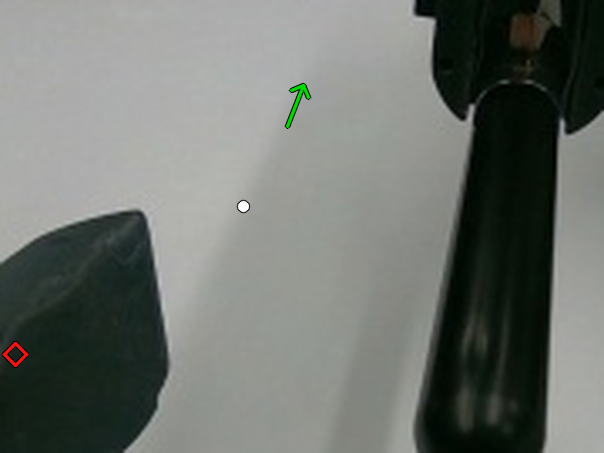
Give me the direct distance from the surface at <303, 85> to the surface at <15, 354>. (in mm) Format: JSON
{"result_mm": 362}
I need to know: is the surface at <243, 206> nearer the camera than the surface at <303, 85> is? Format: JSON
{"result": true}
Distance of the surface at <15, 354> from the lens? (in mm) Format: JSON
{"result_mm": 70}
